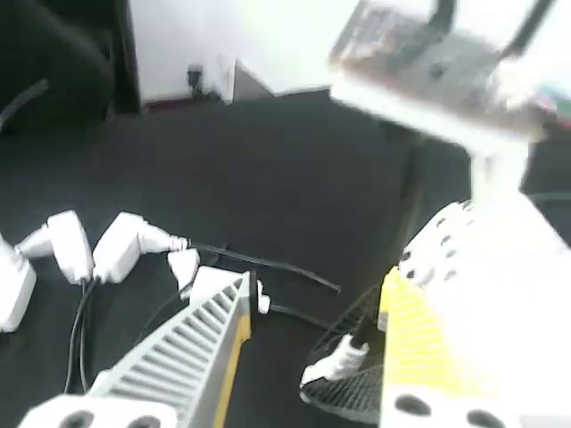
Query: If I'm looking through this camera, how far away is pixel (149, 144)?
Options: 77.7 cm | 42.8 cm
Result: 42.8 cm
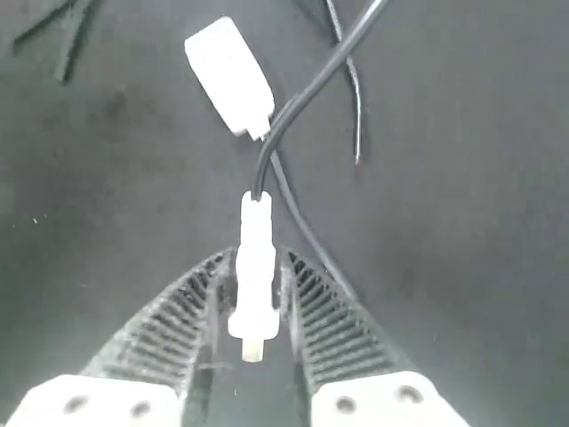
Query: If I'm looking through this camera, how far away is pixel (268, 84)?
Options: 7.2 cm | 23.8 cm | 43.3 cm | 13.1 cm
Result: 23.8 cm
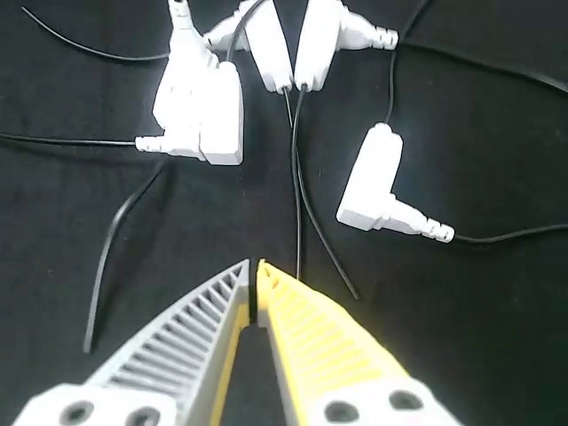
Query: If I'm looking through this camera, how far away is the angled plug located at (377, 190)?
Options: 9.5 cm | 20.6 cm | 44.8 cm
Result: 20.6 cm
